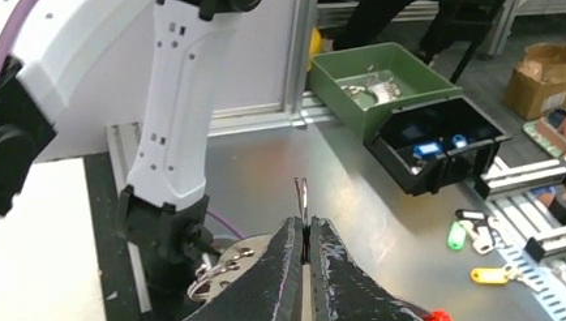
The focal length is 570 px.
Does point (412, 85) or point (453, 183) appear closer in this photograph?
point (453, 183)

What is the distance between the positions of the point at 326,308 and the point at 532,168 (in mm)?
856

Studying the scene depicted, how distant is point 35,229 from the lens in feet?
2.322

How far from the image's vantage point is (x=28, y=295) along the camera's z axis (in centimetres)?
63.4

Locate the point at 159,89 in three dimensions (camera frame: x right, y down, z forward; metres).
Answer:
(-0.105, -0.061, 0.493)

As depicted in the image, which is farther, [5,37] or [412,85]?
[412,85]

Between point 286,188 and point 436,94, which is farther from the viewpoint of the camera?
point 436,94

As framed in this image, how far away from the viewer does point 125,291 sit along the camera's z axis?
651 millimetres

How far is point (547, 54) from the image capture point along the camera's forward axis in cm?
252.1

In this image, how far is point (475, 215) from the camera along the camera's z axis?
787 millimetres

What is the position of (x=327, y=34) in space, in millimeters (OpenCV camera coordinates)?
(204, -559, 2510)

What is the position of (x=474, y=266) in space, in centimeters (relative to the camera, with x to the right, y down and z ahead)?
(24.9, 13.8, 72.2)

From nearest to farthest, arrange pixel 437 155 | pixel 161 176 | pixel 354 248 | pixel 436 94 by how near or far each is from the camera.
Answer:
1. pixel 161 176
2. pixel 354 248
3. pixel 437 155
4. pixel 436 94

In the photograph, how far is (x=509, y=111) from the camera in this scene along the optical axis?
8.390 feet

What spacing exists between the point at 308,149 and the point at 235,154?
113mm

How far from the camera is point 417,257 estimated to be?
28.62 inches

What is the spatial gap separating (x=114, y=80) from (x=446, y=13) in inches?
56.92

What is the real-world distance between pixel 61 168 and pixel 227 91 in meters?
0.264

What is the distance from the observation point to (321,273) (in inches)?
4.02

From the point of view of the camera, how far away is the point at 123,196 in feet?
1.908

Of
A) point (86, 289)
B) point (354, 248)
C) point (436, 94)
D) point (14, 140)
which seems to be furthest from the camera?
point (436, 94)

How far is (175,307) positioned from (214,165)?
9.93 inches

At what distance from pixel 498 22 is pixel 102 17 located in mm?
2680
